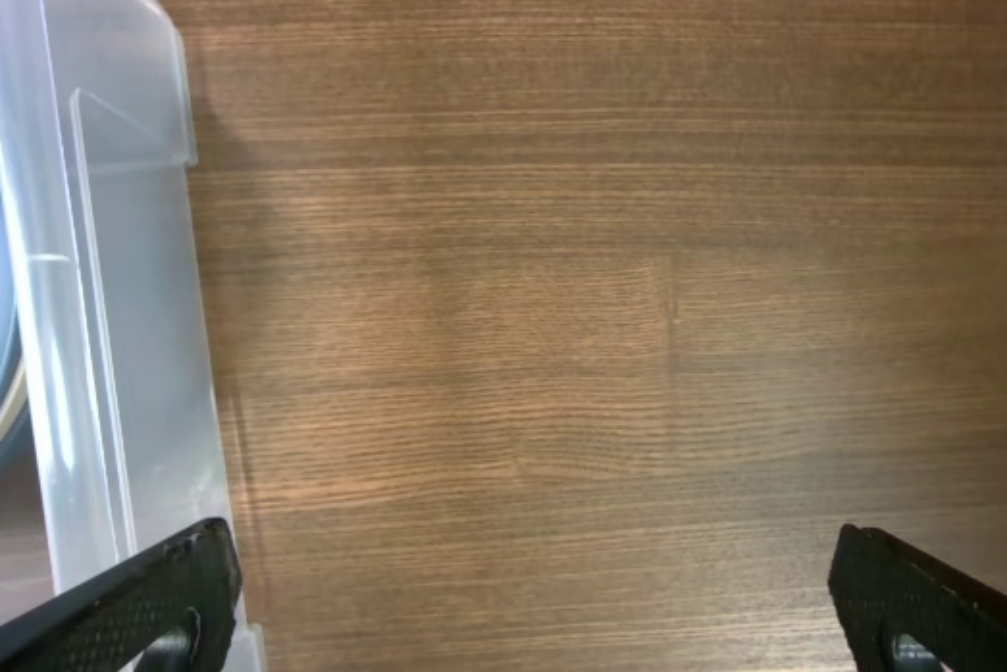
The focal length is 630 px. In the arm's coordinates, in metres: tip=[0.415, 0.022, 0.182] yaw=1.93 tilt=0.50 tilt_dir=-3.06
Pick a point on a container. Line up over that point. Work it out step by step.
Container: at (79, 37)
Going straight down, the gripper lands at: (490, 419)
Gap right in the picture ~ -0.115 m
Gap up in the picture ~ 0.114 m
Picture right, in the arm's axes = (cos(yaw), sin(yaw)) = (cos(1.93), sin(1.93)) = (-0.352, 0.936)
Picture up, in the arm's axes = (-sin(yaw), cos(yaw)) = (-0.936, -0.352)
Move = gap right * picture right + gap up * picture up = -0.115 * (-0.352, 0.936) + 0.114 * (-0.936, -0.352) = (-0.066, -0.148) m
Goal = tip + move = (0.415, 0.022) + (-0.066, -0.148) = (0.349, -0.126) m
Distance to move = sqrt((-0.066)**2 + (-0.148)**2) = 0.162 m
Already lined up (within 0.02 m)? 0.162 >= 0.02, so no
